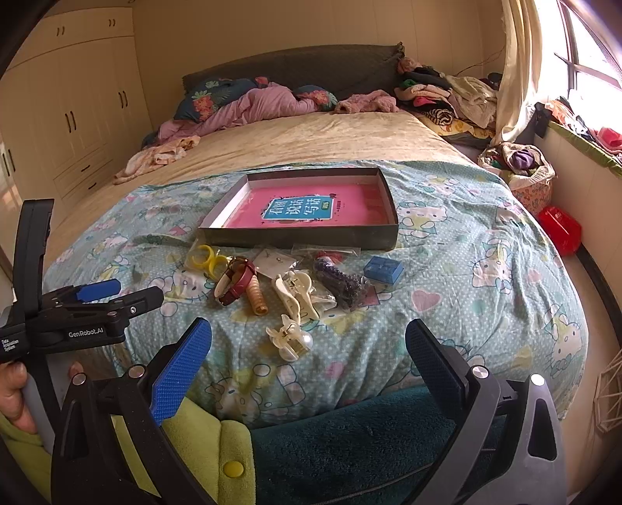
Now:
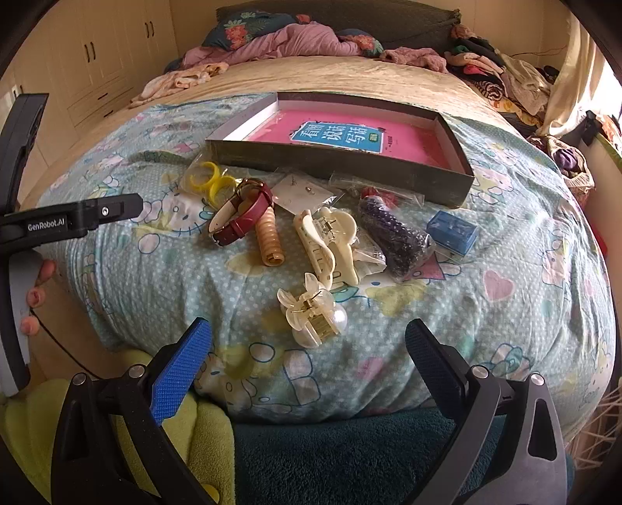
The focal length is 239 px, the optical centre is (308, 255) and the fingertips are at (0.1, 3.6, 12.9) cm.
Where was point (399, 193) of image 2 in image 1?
[341, 250]
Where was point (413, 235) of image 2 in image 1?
[352, 279]
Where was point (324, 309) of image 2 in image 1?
[295, 334]
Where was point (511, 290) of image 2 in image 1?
[438, 300]
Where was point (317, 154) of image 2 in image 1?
[282, 231]
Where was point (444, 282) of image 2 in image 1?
[379, 306]
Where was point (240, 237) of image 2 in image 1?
[236, 298]
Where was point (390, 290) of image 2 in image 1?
[340, 318]
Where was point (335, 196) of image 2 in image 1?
[297, 261]
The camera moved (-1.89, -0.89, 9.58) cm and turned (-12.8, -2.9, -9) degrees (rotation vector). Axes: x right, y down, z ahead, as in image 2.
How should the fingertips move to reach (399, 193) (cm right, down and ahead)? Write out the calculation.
In image 1: (341, 250)
Lens distortion: too large to triangulate
Estimated depth ≈ 20.4 cm
Right of the camera ≈ 8.3 cm
Down from the camera ≈ -5.7 cm
Offset = (right, down, depth) - fingertips = (8.3, -5.7, 20.4) - (0.1, 3.6, 12.9) = (8.2, -9.3, 7.5) cm
Would the fingertips close on that exact spot? no
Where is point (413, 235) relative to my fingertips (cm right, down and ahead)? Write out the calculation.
In image 1: (352, 279)
Lens distortion: too large to triangulate
Estimated depth ≈ 17.6 cm
Right of the camera ≈ 8.3 cm
Down from the camera ≈ -1.6 cm
Offset = (right, down, depth) - fingertips = (8.3, -1.6, 17.6) - (0.1, 3.6, 12.9) = (8.2, -5.2, 4.7) cm
Would the fingertips close on that exact spot? no
